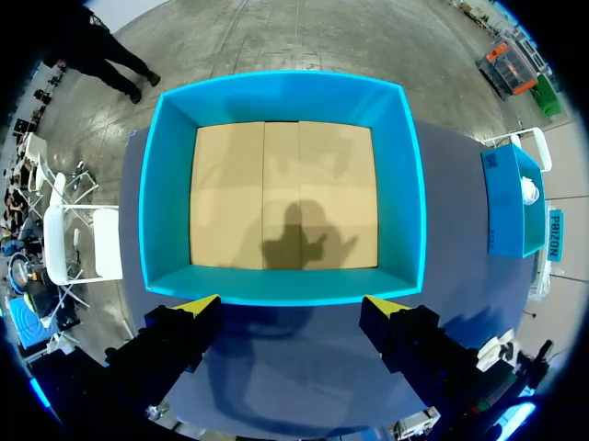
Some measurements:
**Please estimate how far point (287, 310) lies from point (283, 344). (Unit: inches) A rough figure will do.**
3 in

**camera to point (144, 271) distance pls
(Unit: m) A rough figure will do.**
0.20 m

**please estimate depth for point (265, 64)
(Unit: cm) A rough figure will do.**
106 cm

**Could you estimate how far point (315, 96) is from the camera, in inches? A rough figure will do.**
10 in

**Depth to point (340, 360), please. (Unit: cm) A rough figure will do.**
35 cm

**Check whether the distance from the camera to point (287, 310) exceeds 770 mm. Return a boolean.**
false

